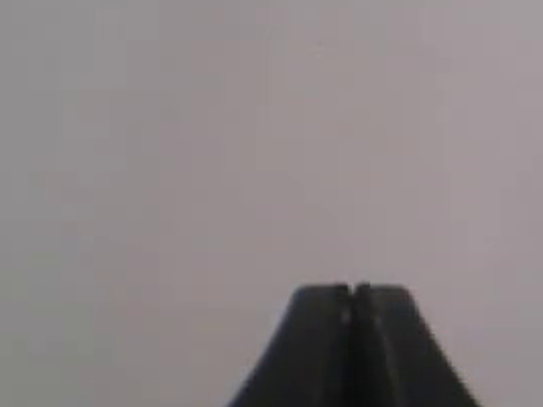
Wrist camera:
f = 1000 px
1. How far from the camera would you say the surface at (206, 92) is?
69.1cm
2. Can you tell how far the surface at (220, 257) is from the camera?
73.1cm
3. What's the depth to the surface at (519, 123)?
71.9cm
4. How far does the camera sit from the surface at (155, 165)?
70.4cm
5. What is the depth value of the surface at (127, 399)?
75.4cm
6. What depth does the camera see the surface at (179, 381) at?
75.5cm
